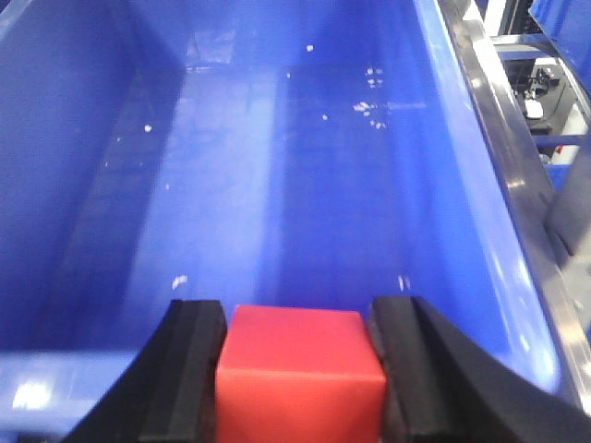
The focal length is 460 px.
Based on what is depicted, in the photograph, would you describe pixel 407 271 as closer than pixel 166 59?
Yes

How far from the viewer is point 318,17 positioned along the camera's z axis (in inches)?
21.97

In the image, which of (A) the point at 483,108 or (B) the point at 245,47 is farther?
(B) the point at 245,47

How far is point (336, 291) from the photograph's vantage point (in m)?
0.394

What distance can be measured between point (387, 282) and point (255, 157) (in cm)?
20.6

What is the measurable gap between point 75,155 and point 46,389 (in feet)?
1.068

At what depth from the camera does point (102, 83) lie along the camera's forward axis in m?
0.521

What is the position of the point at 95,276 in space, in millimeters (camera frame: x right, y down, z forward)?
(-186, 63, 422)

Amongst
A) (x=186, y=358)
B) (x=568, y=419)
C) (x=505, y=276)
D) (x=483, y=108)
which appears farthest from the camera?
(x=483, y=108)

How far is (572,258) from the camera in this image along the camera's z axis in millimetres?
381

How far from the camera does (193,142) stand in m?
0.521

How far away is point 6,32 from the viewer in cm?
32.4

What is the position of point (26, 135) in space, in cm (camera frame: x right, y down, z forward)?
(-22.5, -6.1, 38.1)

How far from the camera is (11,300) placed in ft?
1.085

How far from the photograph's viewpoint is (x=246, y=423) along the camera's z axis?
3.56 inches

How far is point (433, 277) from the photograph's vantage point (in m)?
0.333

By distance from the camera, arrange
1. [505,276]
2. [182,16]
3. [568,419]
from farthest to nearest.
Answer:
[182,16]
[505,276]
[568,419]

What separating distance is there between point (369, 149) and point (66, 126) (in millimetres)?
313

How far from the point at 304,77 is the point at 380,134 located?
139mm

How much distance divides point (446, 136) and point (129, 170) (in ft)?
1.165

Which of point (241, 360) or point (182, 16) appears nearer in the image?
point (241, 360)

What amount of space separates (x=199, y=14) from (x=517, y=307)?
1.655 feet

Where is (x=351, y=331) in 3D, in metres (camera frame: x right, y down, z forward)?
(0.012, 0.029, 0.105)
